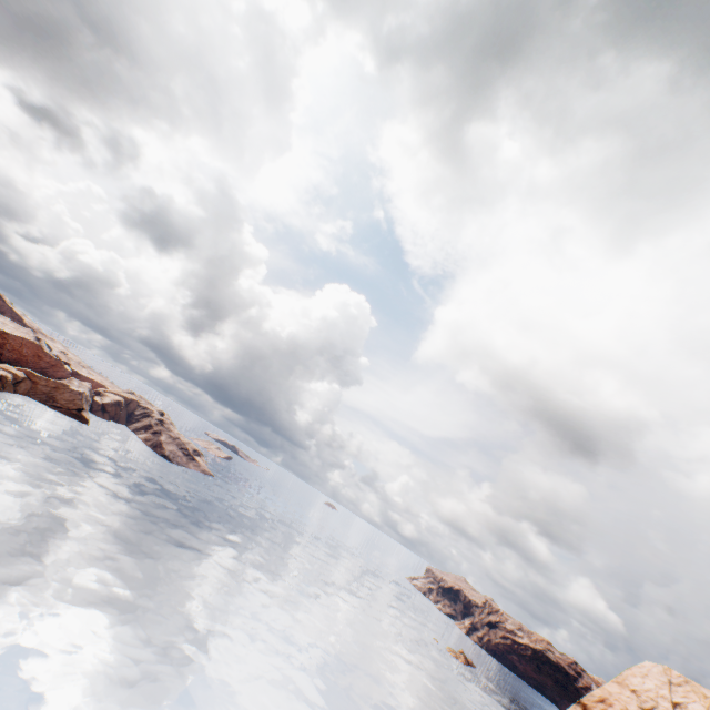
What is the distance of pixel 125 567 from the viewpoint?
48.0 metres

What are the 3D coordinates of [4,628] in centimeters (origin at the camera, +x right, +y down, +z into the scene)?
(-2909, 2272, 2950)

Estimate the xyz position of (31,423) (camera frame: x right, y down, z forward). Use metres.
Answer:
(-71.62, 15.11, 78.62)

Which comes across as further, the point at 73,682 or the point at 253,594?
the point at 253,594

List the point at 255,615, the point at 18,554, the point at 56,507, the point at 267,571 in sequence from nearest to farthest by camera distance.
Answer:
the point at 18,554
the point at 56,507
the point at 255,615
the point at 267,571

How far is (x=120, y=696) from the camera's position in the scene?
2986 centimetres

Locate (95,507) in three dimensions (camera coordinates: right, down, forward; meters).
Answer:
(-43.14, 25.41, 59.12)

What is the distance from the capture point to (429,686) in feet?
233

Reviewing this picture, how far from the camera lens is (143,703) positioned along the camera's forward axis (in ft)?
100.0

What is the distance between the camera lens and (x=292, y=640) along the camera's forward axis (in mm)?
55719

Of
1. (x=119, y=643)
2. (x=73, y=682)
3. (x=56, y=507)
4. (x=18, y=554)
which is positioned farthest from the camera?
(x=56, y=507)

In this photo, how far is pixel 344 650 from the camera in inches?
2490

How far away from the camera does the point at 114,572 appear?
4538 centimetres

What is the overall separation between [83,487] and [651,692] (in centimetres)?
12712

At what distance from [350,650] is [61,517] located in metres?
53.0

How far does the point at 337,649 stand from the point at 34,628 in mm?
48385

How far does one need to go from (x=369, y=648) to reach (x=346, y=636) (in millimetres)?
5740

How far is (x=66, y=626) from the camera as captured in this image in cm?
3328

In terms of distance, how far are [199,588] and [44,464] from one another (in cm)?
3647

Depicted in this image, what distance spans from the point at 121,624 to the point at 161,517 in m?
37.0

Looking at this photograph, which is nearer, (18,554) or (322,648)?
(18,554)

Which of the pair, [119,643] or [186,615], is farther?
[186,615]

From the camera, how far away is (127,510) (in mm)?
64938
